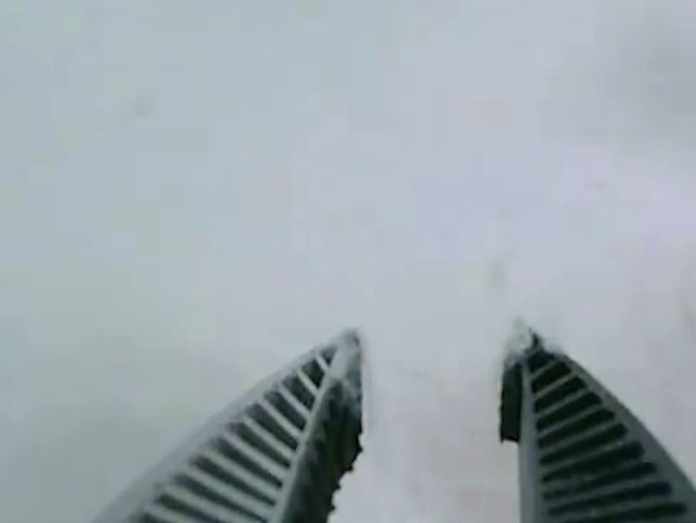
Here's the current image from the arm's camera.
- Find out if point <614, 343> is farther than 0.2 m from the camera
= Yes
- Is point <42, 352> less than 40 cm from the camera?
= Yes
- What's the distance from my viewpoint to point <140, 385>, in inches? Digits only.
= 10.5
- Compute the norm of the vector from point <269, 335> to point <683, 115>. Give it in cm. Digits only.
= 17.1
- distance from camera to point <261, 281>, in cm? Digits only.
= 27.6
